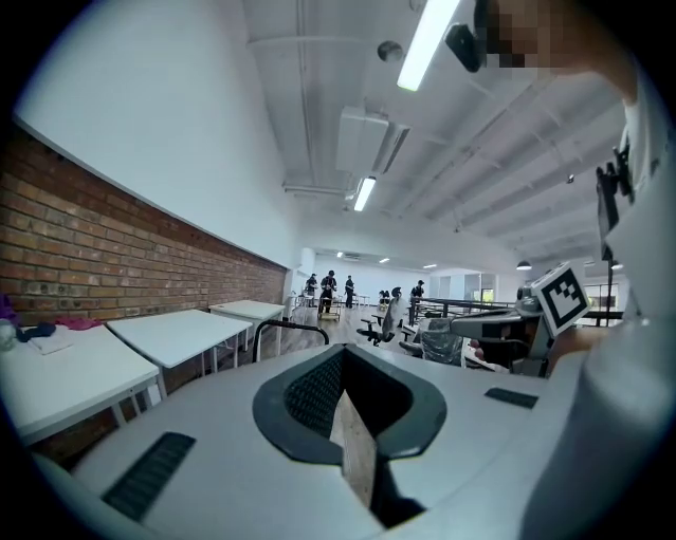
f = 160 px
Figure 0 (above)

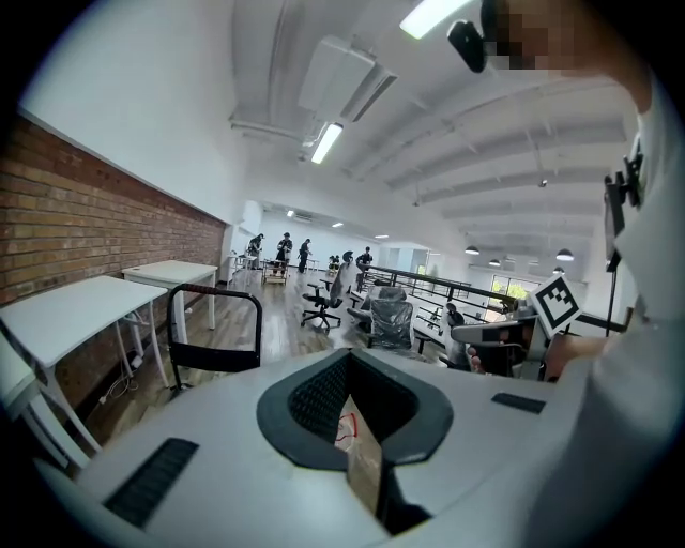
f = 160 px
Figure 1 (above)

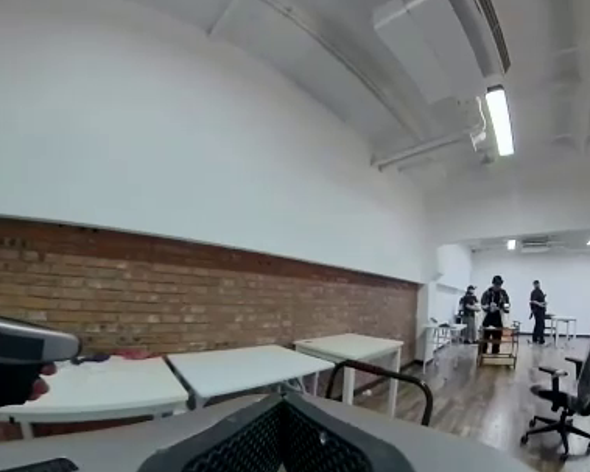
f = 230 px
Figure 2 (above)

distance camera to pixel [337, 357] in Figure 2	4.6 ft
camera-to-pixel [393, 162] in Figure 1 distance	10.7 ft
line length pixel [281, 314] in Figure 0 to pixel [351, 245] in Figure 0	9.5 ft
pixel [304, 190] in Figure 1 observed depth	12.1 ft
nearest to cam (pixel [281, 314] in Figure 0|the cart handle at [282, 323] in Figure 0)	The cart handle at [282, 323] in Figure 0
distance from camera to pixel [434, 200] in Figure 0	11.5 ft
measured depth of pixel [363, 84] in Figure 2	6.8 ft
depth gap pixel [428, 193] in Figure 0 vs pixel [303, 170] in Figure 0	1.3 ft
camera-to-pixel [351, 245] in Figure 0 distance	14.4 ft
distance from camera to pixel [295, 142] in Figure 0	6.4 ft
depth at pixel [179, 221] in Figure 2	4.0 ft
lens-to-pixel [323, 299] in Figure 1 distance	7.4 ft
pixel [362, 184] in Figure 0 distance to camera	8.0 ft
